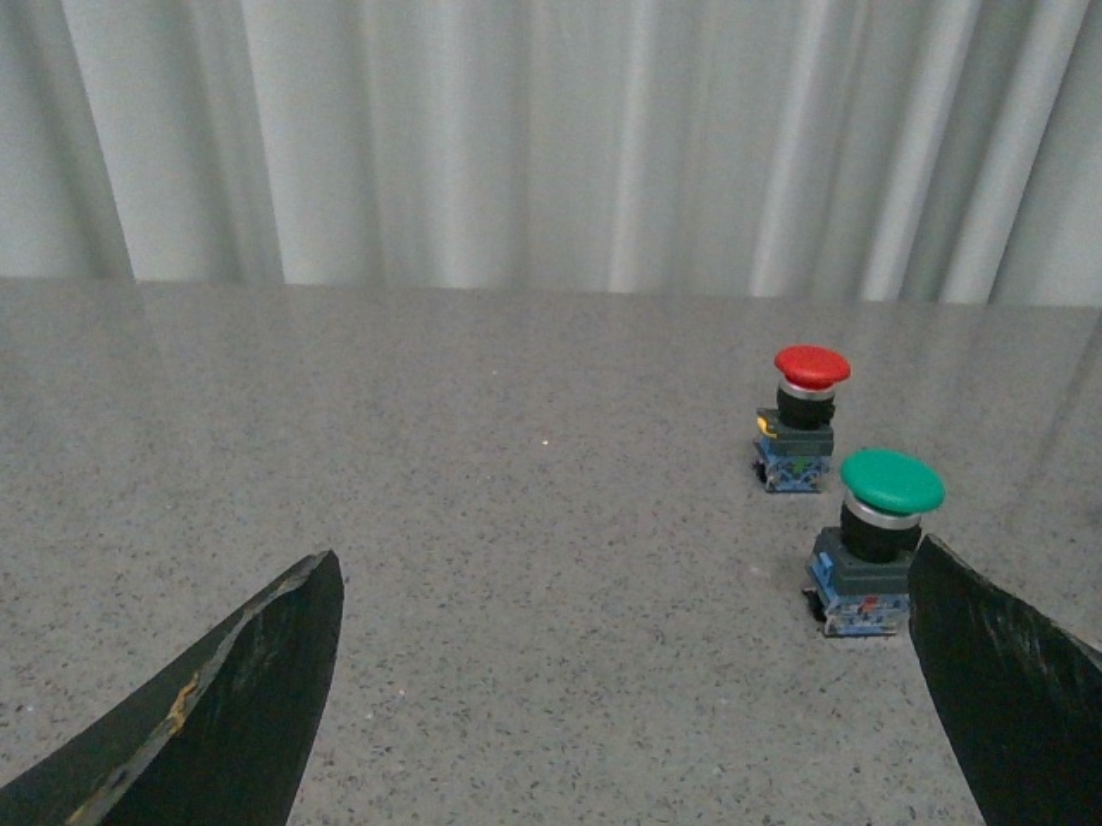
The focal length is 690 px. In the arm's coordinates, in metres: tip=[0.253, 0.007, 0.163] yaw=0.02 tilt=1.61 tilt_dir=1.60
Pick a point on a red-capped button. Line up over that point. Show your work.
Red-capped button: pixel (803, 419)
Going straight down, the gripper lands: below the picture
Error right in the picture: about 0.129 m
Error up in the picture: about 0.243 m
Picture right, in the arm's axes = (cos(yaw), sin(yaw)) = (cos(0.02), sin(0.02)) = (1.000, 0.020)
Picture up, in the arm's axes = (-sin(yaw), cos(yaw)) = (-0.020, 1.000)
Move = error right * picture right + error up * picture up = 0.129 * (1.000, 0.020) + 0.243 * (-0.020, 1.000) = (0.124, 0.246) m
New position = tip + move = (0.253, 0.007) + (0.124, 0.246) = (0.377, 0.253) m
Distance to move = sqrt(0.124^2 + 0.246^2) = 0.275 m
Lined up before moving (within 0.02 m)? 0.275 >= 0.02, so no
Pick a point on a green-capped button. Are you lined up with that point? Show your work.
Green-capped button: pixel (875, 542)
Going straight down, the gripper lands: below the picture
Error right in the picture: about 0.123 m
Error up in the picture: about 0.136 m
Picture right, in the arm's axes = (cos(yaw), sin(yaw)) = (cos(0.02), sin(0.02)) = (1.000, 0.020)
Picture up, in the arm's axes = (-sin(yaw), cos(yaw)) = (-0.020, 1.000)
Move = error right * picture right + error up * picture up = 0.123 * (1.000, 0.020) + 0.136 * (-0.020, 1.000) = (0.120, 0.138) m
New position = tip + move = (0.253, 0.007) + (0.120, 0.138) = (0.373, 0.145) m
Distance to move = sqrt(0.120^2 + 0.138^2) = 0.183 m
Lined up (within 0.02 m)? 0.183 >= 0.02, so no
